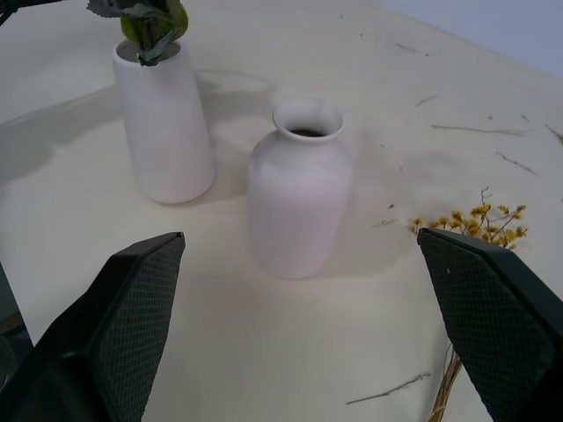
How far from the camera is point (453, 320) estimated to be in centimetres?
8.3

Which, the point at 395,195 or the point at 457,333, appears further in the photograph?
the point at 395,195

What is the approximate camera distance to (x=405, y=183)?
0.39m

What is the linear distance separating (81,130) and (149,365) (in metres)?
0.41

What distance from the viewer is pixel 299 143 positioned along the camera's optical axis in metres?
0.22

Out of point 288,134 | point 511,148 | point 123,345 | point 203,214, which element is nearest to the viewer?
point 123,345

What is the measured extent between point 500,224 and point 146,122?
355mm

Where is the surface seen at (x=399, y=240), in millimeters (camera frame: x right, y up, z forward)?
(119, -29, 335)

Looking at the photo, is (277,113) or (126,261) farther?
(277,113)

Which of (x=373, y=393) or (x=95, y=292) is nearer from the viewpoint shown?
(x=95, y=292)

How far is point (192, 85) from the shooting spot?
283mm

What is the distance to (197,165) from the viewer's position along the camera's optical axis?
32.0 centimetres

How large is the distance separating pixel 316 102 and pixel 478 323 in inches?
7.49

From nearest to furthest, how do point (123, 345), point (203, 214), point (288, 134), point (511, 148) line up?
point (123, 345) < point (288, 134) < point (203, 214) < point (511, 148)

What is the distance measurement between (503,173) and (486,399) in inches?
16.63

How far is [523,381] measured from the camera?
0.06 metres

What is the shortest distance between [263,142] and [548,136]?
451mm

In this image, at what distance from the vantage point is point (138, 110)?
0.887ft

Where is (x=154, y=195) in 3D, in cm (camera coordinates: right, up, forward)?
(-11.7, 1.4, 33.4)

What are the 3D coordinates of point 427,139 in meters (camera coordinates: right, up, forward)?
(0.197, 0.092, 0.450)

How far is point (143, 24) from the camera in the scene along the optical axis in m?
0.23

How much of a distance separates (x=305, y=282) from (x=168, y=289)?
0.22m

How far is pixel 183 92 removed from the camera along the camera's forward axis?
0.900ft
